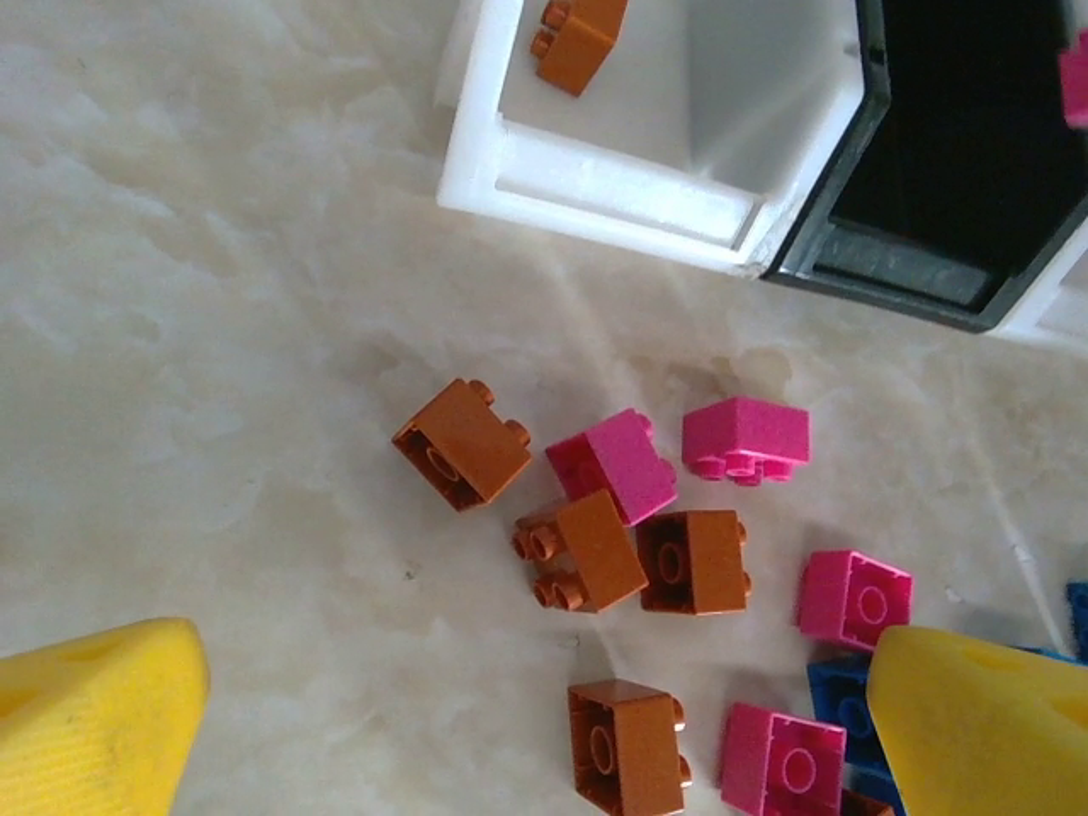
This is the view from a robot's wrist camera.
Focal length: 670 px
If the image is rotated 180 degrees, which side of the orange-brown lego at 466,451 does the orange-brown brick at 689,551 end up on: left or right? Left
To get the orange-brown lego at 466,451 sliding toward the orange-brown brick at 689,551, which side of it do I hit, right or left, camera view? Left
